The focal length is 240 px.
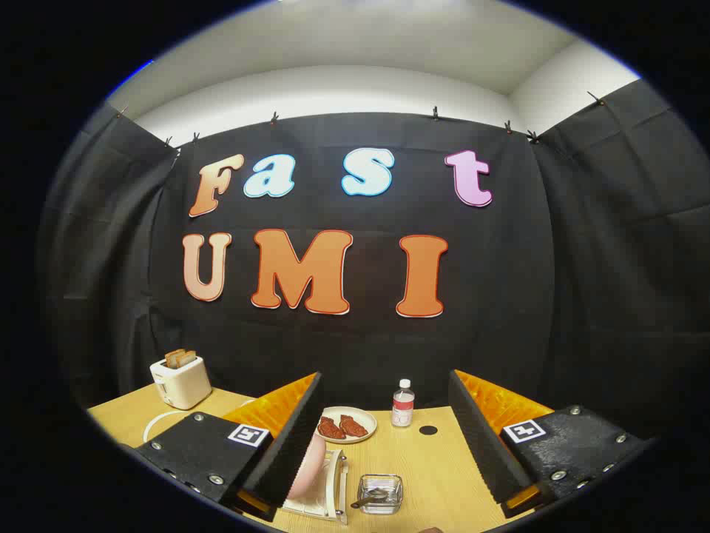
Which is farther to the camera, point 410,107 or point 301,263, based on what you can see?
point 410,107

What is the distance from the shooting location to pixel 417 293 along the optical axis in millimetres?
738

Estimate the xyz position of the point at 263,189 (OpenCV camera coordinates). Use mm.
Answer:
(-364, -343, 864)

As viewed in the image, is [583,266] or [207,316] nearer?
[583,266]

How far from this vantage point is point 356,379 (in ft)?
2.375

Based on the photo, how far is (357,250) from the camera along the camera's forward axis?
777mm

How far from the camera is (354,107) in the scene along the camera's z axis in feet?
3.082

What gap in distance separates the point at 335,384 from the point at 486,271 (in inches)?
26.53

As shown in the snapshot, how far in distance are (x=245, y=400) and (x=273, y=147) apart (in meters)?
1.116

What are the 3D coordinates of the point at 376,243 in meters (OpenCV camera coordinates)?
(0.069, -0.086, 0.774)

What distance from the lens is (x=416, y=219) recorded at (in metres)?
0.772

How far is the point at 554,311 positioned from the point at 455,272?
46.6cm

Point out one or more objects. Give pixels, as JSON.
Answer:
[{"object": "small water bottle", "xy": [403, 403]}, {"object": "pink plate", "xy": [308, 467]}, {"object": "wooden table", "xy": [421, 466]}, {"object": "small clear basket", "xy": [381, 493]}, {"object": "white toaster", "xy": [180, 380]}, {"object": "white dish rack", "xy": [327, 494]}]

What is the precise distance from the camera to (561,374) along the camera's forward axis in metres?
0.563

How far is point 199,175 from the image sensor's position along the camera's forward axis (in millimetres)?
928

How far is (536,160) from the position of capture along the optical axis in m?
0.764

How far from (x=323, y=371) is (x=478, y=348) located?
0.530 metres
